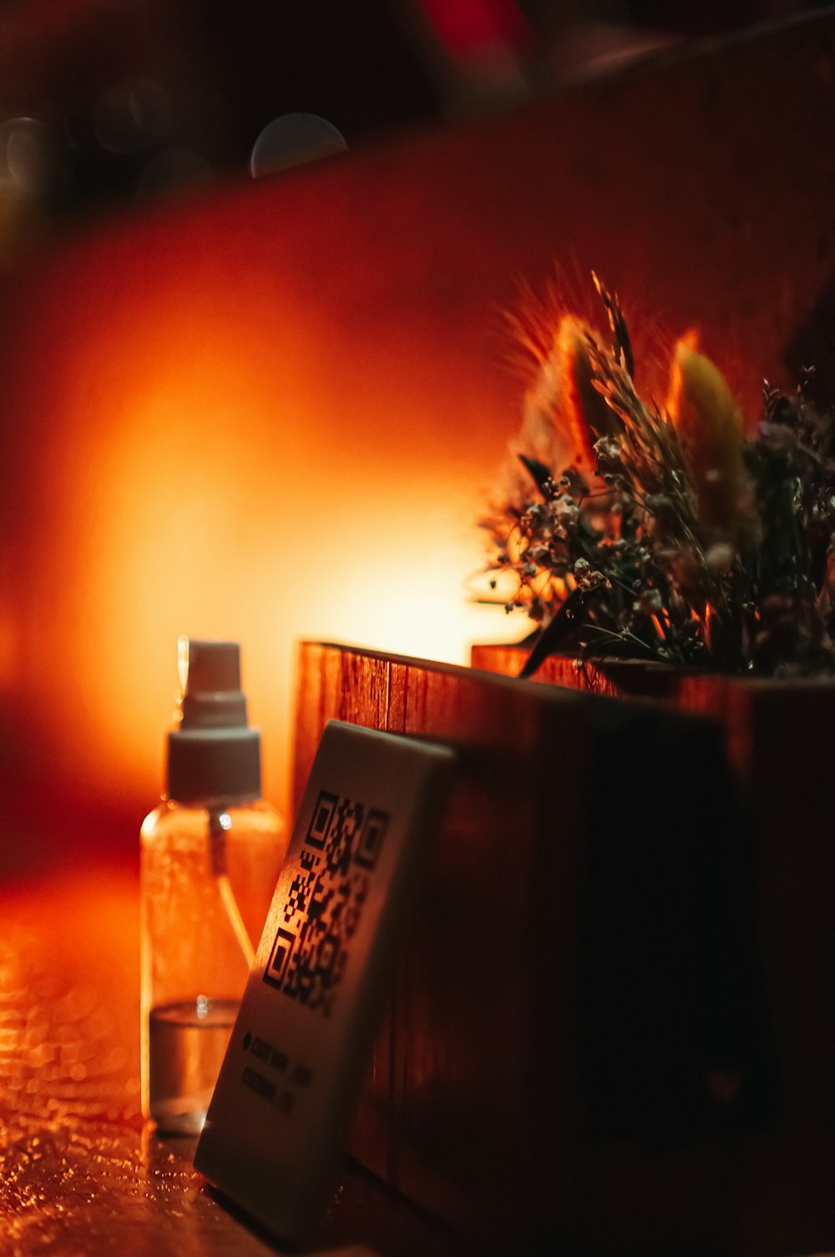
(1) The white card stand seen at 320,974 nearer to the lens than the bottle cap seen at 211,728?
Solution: yes
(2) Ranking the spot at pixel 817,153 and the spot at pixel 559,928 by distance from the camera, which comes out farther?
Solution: the spot at pixel 817,153
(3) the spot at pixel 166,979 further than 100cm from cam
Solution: no
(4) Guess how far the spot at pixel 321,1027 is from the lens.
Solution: 50.4cm
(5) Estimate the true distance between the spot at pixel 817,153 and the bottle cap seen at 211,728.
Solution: 23.8cm
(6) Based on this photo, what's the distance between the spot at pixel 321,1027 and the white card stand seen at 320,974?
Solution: 1.4cm
